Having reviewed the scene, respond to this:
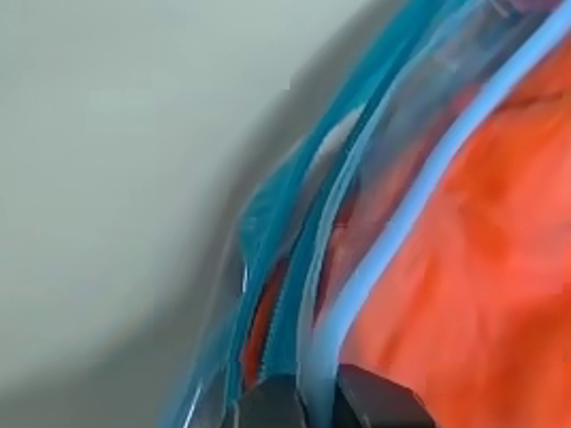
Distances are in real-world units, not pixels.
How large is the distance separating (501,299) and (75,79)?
73 millimetres

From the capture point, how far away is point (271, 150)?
0.142 meters

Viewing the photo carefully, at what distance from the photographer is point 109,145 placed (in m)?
0.132

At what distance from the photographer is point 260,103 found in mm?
145

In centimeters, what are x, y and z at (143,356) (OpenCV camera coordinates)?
(-2.1, 2.1, 12.1)

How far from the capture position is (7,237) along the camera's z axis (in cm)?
11.9

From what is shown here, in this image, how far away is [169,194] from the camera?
13.3cm

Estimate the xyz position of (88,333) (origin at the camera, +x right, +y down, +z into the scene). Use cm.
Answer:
(-2.8, 1.7, 12.0)

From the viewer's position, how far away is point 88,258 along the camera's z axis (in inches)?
4.87

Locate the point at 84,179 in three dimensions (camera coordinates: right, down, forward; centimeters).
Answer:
(-3.0, -0.5, 12.8)

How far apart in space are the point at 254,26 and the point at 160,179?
0.036 metres

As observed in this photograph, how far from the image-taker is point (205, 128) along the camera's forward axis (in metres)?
0.140

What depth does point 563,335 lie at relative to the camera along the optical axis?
0.123 meters

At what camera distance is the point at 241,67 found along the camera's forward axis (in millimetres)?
147
